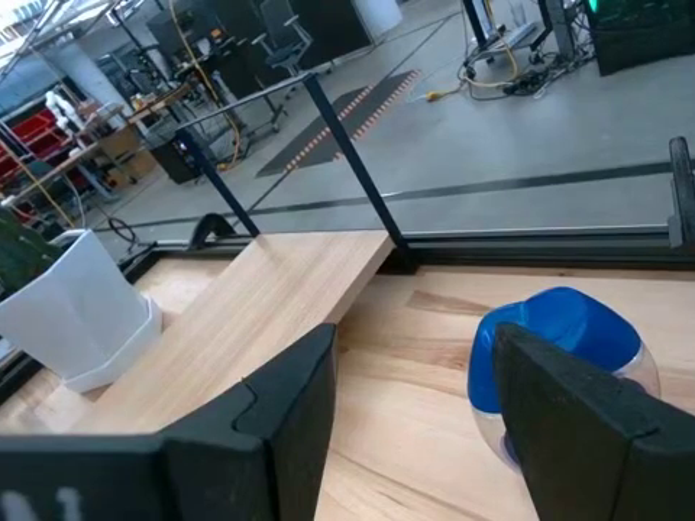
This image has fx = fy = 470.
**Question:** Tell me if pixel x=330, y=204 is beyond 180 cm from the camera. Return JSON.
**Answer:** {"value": true}

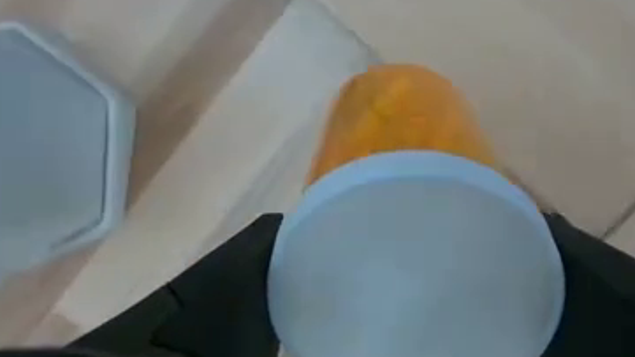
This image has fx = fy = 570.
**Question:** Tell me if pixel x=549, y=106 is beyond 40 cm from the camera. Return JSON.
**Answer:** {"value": false}

